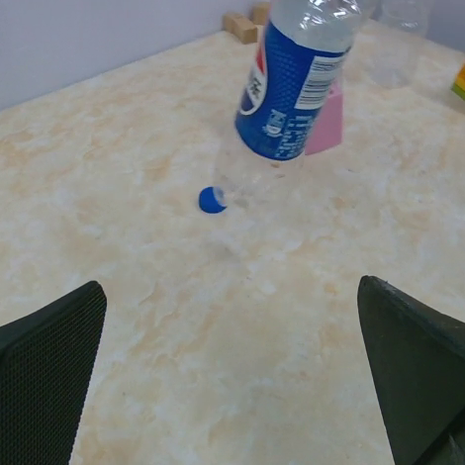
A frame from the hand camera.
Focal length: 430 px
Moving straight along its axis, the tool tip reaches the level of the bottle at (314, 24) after one hundred thirty-five millimetres.
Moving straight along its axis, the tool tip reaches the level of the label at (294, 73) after one hundred thirty-two millimetres.
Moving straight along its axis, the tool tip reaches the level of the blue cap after two hundred twenty-seven millimetres.
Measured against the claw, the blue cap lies left.
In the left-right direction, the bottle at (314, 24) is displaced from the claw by forty millimetres right.
